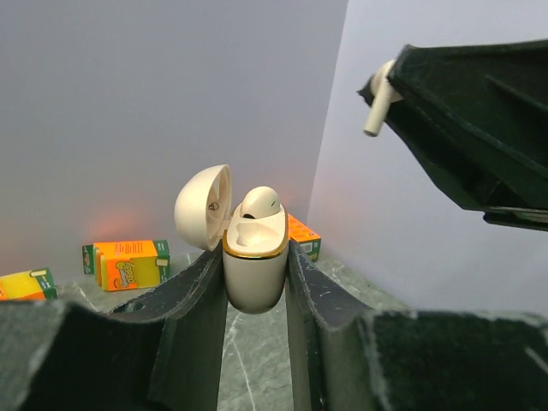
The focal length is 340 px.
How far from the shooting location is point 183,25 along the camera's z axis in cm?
60.5

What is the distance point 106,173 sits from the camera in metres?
0.627

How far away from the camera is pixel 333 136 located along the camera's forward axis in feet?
2.895

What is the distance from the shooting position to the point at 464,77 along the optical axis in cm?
11.5

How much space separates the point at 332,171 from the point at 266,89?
28.2 cm

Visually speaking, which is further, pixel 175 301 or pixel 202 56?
pixel 202 56

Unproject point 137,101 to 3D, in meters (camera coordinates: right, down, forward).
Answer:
(-0.248, -0.194, 0.609)

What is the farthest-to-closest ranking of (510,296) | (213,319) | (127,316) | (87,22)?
(510,296) → (87,22) → (213,319) → (127,316)

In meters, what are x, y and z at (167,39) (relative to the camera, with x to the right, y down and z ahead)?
(-0.190, -0.302, 0.598)

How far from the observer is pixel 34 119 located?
528 mm

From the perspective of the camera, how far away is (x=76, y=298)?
0.611 m

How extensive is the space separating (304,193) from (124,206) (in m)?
0.487

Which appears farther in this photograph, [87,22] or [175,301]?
[87,22]

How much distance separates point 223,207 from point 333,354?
0.317 feet

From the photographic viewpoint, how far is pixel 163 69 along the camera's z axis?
0.615 m

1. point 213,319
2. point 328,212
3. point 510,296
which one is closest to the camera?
point 213,319

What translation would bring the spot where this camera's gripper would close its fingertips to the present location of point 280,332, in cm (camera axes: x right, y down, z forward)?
(1.9, 20.7, 45.1)

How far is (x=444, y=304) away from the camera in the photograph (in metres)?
0.708

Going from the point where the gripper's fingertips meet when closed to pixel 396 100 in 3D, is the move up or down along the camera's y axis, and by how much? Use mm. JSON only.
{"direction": "up", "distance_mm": 58}

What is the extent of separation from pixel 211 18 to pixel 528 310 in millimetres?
788

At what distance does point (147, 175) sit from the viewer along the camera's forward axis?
676 mm

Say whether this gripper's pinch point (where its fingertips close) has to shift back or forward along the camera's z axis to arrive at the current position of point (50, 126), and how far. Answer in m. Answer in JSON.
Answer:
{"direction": "forward", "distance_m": 0.395}

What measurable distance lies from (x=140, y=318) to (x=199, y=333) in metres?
0.025

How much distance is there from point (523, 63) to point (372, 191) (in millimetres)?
708

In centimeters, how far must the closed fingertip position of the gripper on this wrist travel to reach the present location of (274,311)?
53.7

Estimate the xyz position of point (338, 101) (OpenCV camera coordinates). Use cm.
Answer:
(16.7, -27.0, 85.0)

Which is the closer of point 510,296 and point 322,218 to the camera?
point 510,296
